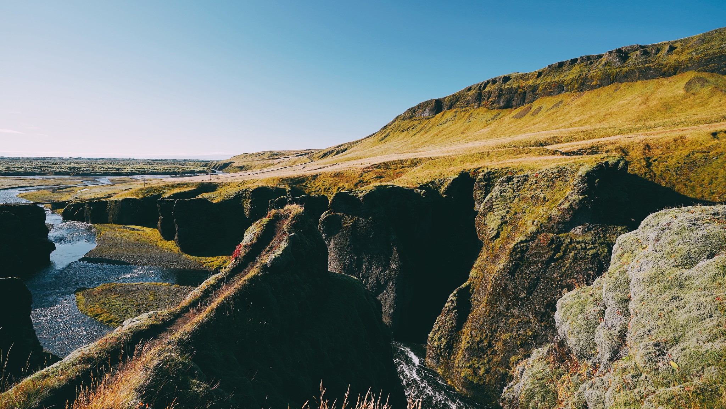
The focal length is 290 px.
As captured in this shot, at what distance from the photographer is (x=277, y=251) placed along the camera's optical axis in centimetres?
1855

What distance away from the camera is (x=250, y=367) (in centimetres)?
1438

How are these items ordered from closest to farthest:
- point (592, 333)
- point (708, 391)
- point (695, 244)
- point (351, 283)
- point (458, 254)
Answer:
point (708, 391), point (695, 244), point (592, 333), point (351, 283), point (458, 254)

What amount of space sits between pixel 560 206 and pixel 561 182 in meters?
5.26

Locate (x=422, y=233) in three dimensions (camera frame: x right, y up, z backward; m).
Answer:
(9.91, -4.85, -47.47)

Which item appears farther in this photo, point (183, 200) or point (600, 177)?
point (183, 200)

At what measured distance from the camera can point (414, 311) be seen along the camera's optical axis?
135 ft

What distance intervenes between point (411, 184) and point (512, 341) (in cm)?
3200

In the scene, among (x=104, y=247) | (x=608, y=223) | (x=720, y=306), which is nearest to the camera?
(x=720, y=306)

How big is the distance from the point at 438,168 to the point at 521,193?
101ft

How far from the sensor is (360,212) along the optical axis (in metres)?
45.3

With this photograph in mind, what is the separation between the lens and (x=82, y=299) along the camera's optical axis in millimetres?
42531

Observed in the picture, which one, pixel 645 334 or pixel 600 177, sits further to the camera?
pixel 600 177

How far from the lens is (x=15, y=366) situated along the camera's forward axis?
20266 mm

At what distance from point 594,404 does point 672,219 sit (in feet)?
41.2

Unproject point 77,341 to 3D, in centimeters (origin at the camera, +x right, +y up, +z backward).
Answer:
(-3294, -1577, -3300)

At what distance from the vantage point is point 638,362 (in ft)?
39.0

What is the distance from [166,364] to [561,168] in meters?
44.2

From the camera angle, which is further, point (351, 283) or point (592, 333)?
point (351, 283)

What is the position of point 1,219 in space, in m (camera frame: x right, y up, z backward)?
(-68.32, -2.85, -54.12)

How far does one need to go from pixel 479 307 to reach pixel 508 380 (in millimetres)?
7264

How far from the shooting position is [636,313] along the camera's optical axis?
13711 millimetres

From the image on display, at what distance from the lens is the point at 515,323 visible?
28.8 m
